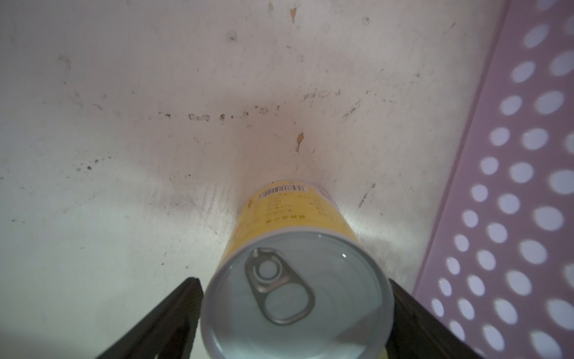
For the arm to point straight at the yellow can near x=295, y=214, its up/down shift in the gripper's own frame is 38 mm up.
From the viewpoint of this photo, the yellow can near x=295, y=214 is 82 mm away.
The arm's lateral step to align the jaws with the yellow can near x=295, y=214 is 3 mm to the right.
